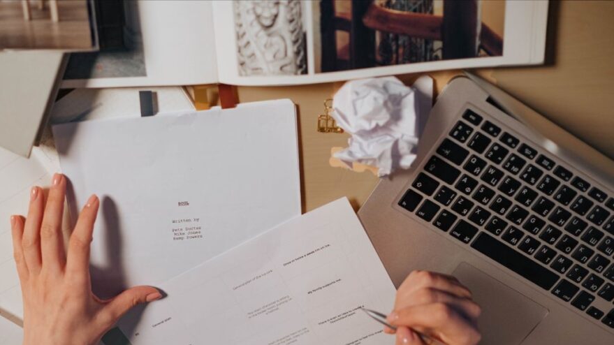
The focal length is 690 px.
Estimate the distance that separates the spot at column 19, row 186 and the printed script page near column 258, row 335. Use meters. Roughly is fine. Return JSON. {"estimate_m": 0.29}
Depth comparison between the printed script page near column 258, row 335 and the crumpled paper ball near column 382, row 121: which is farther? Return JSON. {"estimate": "printed script page"}
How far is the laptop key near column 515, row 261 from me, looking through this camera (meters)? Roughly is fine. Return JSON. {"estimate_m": 0.69}
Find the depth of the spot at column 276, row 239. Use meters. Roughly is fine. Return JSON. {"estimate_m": 0.71}
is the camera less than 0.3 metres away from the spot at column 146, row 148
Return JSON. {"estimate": false}
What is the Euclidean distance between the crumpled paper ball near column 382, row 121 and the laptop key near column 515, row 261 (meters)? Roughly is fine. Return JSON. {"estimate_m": 0.20}
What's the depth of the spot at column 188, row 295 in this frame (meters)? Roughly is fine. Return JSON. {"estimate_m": 0.73}
